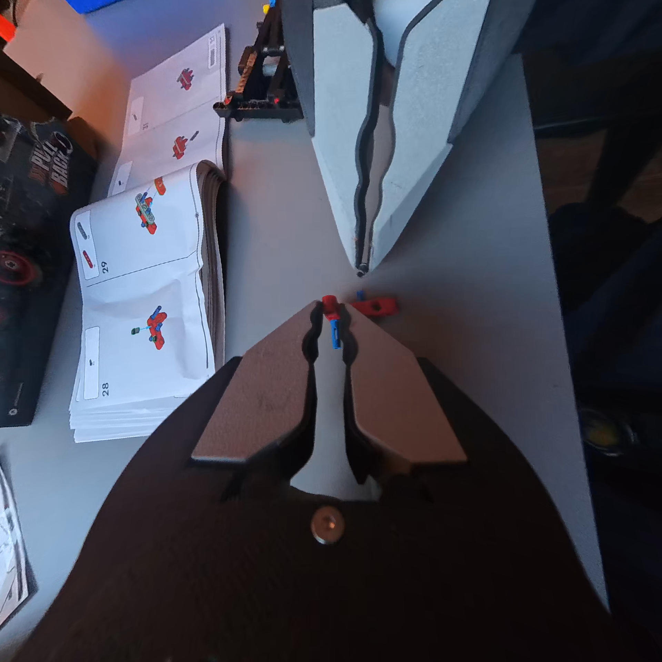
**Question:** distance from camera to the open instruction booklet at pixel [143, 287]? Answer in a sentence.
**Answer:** It's roughly 8.1 inches from the lens.

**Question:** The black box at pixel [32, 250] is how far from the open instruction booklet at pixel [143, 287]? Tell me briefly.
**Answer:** Just about 4.7 inches.

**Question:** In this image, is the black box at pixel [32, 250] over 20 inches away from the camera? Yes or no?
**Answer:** No.

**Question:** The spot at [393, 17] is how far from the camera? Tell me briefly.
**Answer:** Around 4.5 inches.

